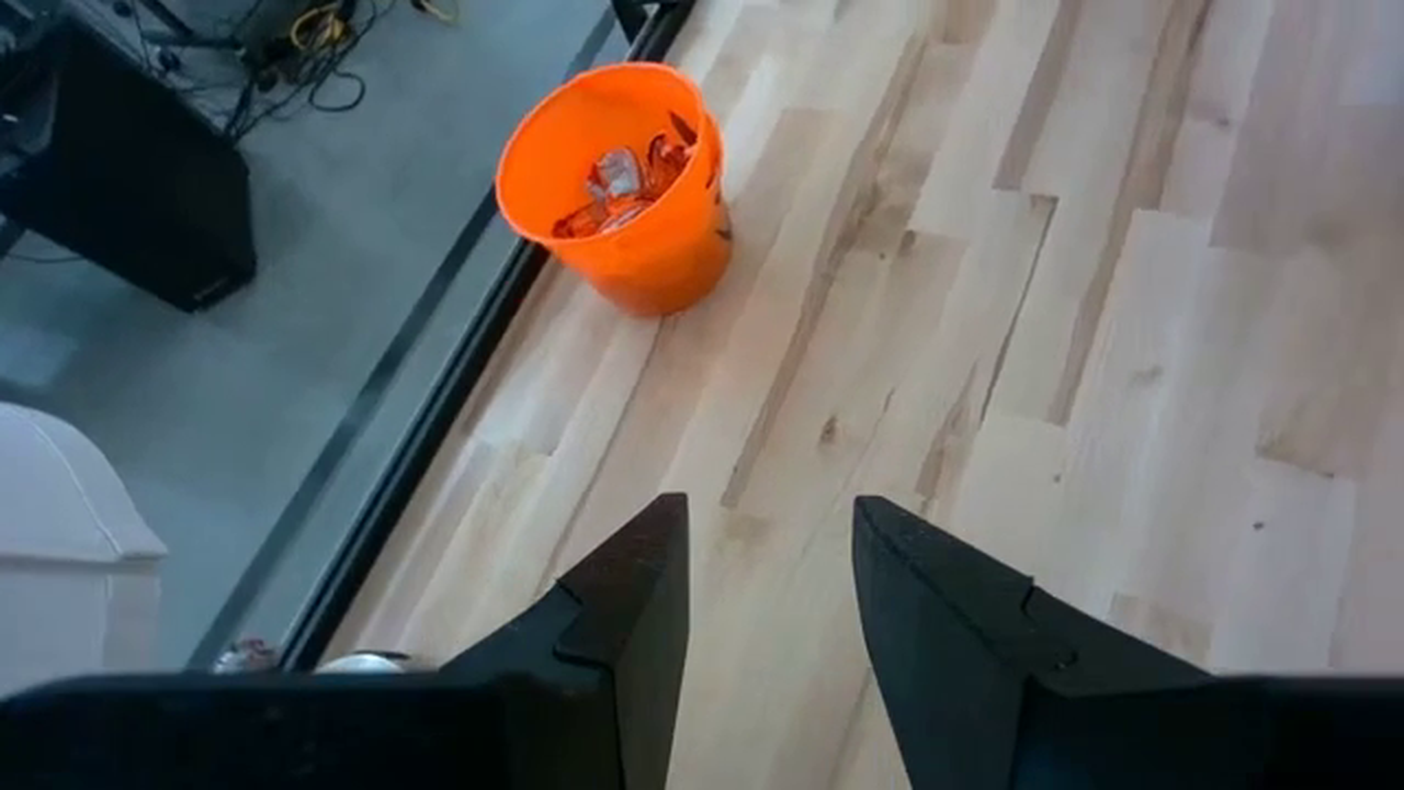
The breadth of the orange bucket is about 164 millimeters.
The distance from the camera to the orange bucket is 455 millimeters.
